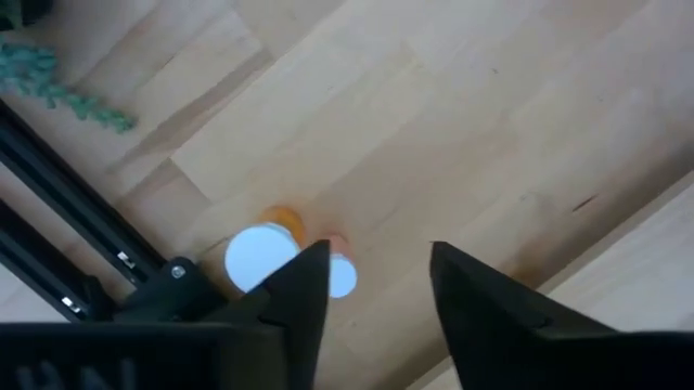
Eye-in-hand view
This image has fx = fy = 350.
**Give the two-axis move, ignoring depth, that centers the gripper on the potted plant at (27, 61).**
215 mm to the left and 62 mm up to line up with the potted plant at (27, 61).

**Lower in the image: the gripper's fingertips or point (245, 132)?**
The gripper's fingertips are lower in the image.

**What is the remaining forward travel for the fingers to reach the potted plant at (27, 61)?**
139 mm ahead.

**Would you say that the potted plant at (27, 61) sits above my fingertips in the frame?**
Yes.

